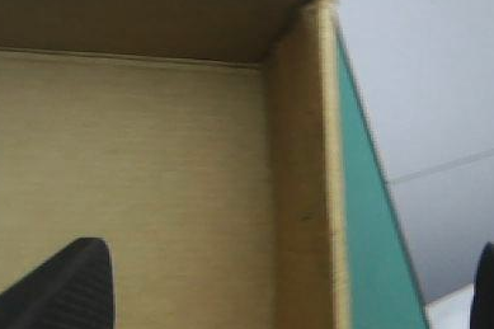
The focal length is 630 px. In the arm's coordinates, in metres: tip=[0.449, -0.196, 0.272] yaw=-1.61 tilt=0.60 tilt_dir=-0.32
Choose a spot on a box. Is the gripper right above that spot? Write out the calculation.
Box: pixel (151, 112)
Spot straight below the gripper: (215, 265)
Error right in the picture ≈ -0.035 m
Error up in the picture ≈ 0.074 m
Picture right, in the arm's axes = (cos(yaw), sin(yaw)) = (cos(-1.61), sin(-1.61)) = (-0.039, -0.999)
Picture up, in the arm's axes = (-sin(yaw), cos(yaw)) = (0.999, -0.039)
Move = error right × picture right + error up × picture up = -0.035 × (-0.039, -0.999) + 0.074 × (0.999, -0.039) = (0.075, 0.032) m
New position = tip + move = (0.449, -0.196) + (0.075, 0.032) = (0.524, -0.164) m
Distance to move = √(0.075² + 0.032²) = 0.082 m
Lined up (within 0.02 m)? 0.082 ≥ 0.02, so no
